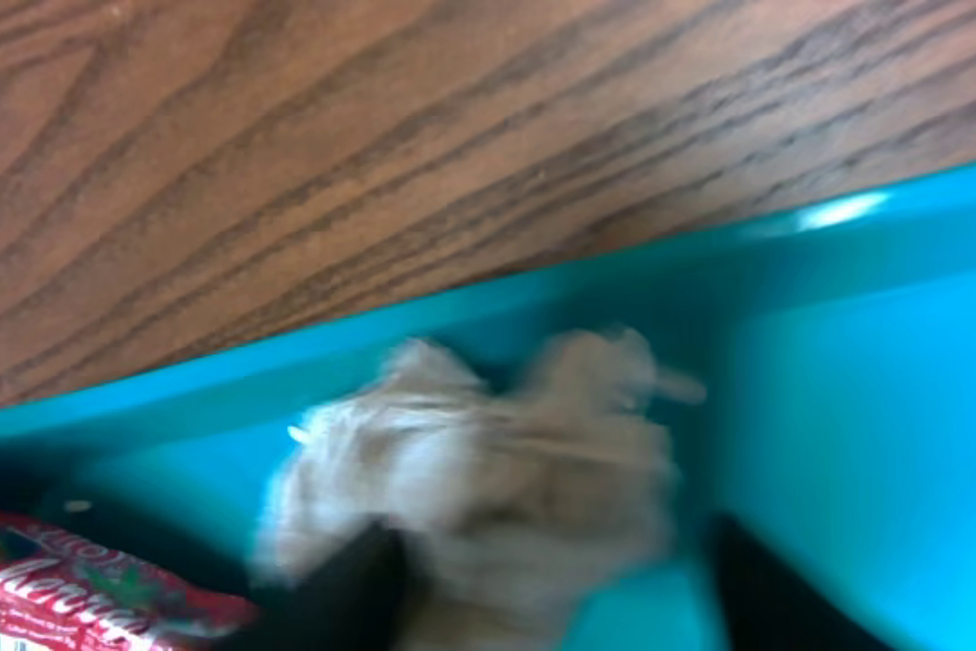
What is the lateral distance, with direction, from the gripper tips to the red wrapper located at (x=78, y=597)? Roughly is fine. left: 3 inches
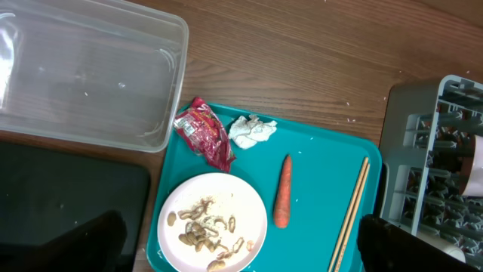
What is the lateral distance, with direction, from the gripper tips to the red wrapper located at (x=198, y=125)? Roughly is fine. left: 3 inches
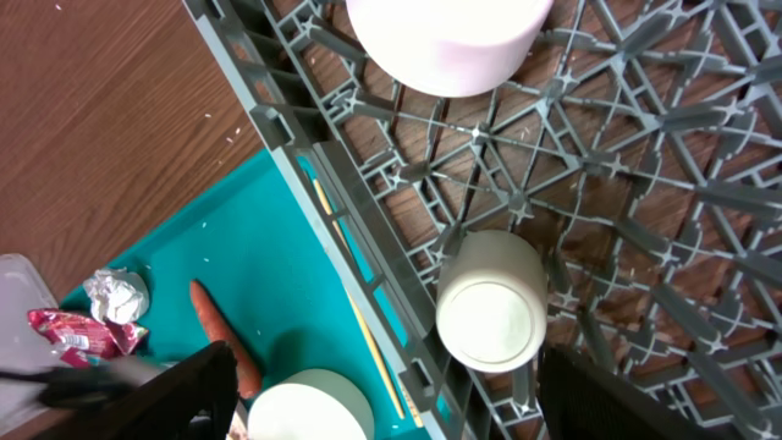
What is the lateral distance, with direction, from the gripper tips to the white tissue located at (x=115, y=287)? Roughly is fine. left: 11 inches
